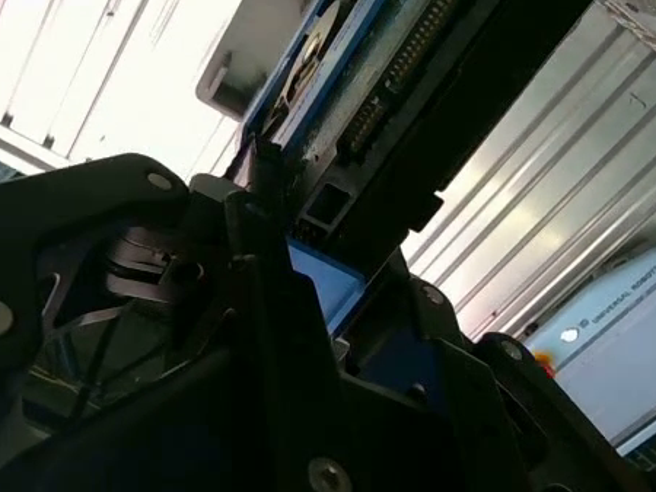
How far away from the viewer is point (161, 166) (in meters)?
0.114

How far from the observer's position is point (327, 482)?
70 millimetres

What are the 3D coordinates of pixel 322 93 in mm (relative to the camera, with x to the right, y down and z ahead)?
(-1, -39, 149)

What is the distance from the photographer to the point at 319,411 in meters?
0.077

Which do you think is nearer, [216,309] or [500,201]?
[216,309]

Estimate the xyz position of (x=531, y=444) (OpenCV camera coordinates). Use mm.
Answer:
(37, 37, 111)

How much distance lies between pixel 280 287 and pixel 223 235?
2.6cm

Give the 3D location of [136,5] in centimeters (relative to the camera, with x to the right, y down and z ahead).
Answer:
(-15.5, -19.5, 44.9)

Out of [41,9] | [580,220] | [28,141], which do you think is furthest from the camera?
[580,220]

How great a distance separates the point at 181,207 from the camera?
0.110 m

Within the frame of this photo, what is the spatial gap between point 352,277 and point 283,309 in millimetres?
39

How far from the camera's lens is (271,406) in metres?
0.074

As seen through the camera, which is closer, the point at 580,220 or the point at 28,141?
the point at 28,141

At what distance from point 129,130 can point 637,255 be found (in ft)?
1.621

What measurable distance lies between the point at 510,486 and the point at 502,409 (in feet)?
0.055

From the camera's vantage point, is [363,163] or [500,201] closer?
[363,163]

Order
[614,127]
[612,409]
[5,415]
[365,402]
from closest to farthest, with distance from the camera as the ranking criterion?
[5,415]
[365,402]
[614,127]
[612,409]

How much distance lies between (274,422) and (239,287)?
0.096ft

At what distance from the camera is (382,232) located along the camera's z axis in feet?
0.424

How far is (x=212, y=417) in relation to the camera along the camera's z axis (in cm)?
7.6

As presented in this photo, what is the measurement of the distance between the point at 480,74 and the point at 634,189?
1.724 feet

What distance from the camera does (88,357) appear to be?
1577 mm

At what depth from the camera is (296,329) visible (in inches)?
3.50
